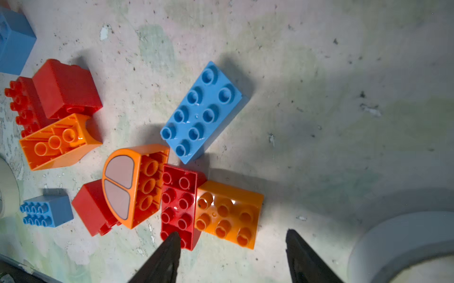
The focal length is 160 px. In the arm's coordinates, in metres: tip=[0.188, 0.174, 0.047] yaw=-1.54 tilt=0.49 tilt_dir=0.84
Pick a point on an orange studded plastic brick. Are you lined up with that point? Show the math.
Orange studded plastic brick: at (229, 206)
Where the gripper would land: (239, 219)
Gap right in the picture ≈ -0.007 m
Gap up in the picture ≈ 0.008 m
Picture right, in the arm's axes = (cos(yaw), sin(yaw)) = (cos(-1.54), sin(-1.54)) = (0.031, -1.000)
Picture up, in the arm's axes = (-sin(yaw), cos(yaw)) = (1.000, 0.031)
Move = gap right × picture right + gap up × picture up = -0.007 × (0.031, -1.000) + 0.008 × (1.000, 0.031) = (0.008, 0.007) m
Goal = tip + move = (0.188, 0.174) + (0.008, 0.007) = (0.196, 0.181) m
Length of the move = √(0.008² + 0.007²) = 0.011 m
Lined up (within 0.02 m)? 0.011 < 0.02, so yes
